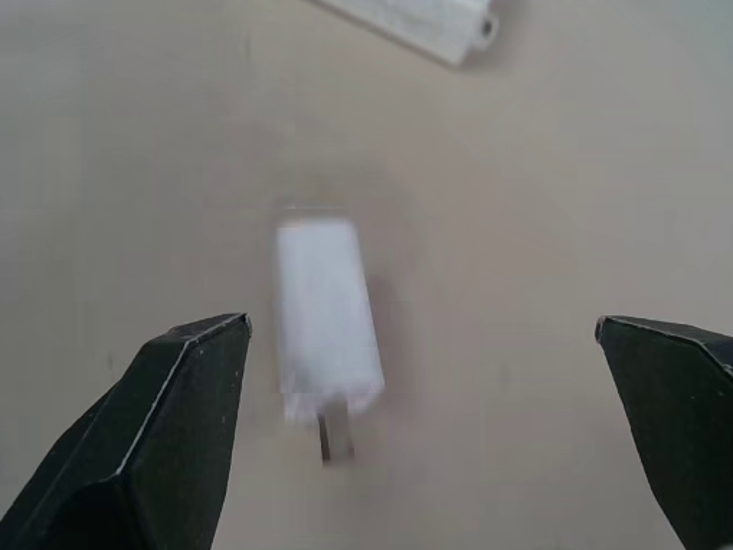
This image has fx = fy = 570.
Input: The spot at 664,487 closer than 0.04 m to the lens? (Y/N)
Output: N
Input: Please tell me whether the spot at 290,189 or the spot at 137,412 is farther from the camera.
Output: The spot at 290,189
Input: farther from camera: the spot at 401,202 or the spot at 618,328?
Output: The spot at 401,202
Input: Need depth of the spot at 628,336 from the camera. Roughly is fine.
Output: Around 0.09 m
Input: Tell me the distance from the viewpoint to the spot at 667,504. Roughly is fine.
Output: Around 0.08 m
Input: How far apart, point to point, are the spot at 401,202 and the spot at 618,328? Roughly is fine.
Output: Around 0.11 m
